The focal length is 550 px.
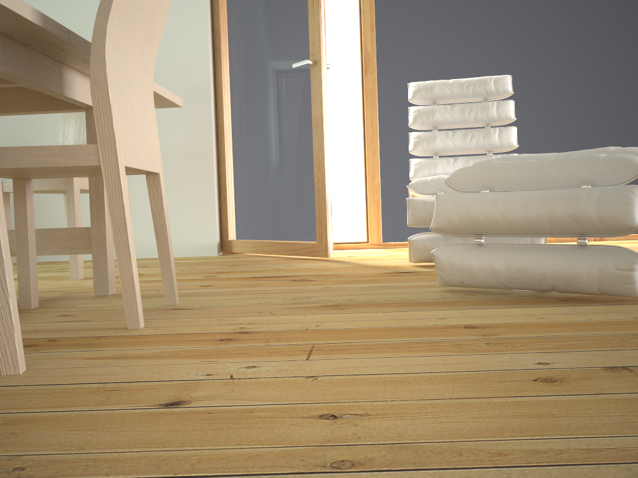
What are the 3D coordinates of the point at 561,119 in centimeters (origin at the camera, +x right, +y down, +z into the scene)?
(151, -64, 344)

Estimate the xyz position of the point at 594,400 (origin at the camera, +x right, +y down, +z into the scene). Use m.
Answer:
(0.37, 0.24, 0.74)

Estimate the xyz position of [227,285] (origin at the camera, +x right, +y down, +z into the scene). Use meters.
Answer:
(-0.33, 0.23, 2.01)

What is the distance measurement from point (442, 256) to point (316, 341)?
2.22 feet

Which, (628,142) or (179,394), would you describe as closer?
(179,394)

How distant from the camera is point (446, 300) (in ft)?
5.06

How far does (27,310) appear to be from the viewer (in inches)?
63.9

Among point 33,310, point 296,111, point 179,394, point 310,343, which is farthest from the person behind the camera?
point 296,111

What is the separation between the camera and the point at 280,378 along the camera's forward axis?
88cm

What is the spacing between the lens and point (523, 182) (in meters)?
1.63

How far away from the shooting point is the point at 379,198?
11.3ft

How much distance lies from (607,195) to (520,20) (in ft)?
7.90

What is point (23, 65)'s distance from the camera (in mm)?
1429

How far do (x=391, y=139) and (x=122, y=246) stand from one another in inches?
95.5

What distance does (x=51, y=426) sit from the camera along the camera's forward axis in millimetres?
717

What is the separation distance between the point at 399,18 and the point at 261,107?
42.3 inches

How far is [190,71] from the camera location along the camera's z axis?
333 centimetres

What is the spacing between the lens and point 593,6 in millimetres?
3424

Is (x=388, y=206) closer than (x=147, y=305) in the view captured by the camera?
No

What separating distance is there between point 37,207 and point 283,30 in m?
1.83

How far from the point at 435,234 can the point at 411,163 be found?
27.9 inches

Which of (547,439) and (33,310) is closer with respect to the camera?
(547,439)

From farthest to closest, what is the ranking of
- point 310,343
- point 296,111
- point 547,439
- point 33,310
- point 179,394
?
point 296,111 > point 33,310 > point 310,343 > point 179,394 > point 547,439
